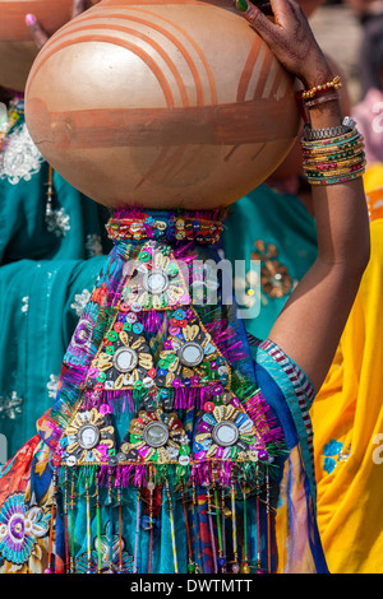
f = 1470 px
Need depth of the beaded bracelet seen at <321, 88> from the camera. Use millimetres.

It's roughly 1877 millimetres from the lens.

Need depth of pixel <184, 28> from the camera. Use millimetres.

It's roughly 1819 millimetres from the lens.

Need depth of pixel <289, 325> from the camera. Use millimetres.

It's roughly 1932 millimetres from the lens.

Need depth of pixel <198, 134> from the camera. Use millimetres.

It's roughly 1818 millimetres from the lens.

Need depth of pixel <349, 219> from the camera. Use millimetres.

It's roughly 1916 millimetres from the lens.

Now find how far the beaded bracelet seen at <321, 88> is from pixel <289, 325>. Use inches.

The distance is about 12.3 inches.

